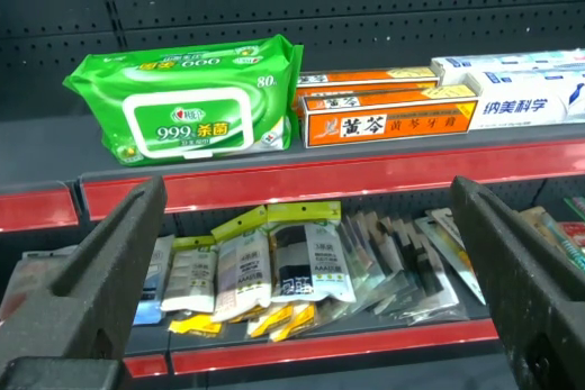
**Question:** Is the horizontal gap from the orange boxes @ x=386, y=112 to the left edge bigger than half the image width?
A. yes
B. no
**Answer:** A

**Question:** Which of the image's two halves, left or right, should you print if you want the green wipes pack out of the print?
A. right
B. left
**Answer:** A

